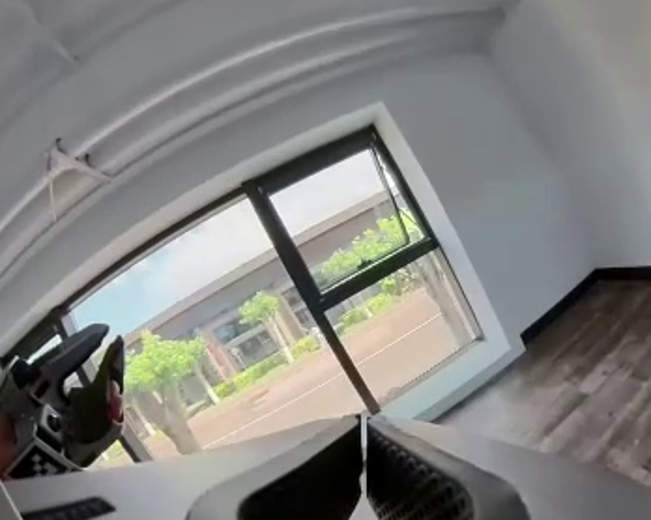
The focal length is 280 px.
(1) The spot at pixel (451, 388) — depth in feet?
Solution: 5
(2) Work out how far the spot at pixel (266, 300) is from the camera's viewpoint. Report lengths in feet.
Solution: 6
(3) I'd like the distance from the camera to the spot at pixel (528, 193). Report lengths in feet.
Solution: 5
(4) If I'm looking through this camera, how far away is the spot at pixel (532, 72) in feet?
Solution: 4
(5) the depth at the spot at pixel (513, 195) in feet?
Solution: 5
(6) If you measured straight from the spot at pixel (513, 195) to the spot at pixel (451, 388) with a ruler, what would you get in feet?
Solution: 4
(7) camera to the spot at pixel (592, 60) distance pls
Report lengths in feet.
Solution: 3
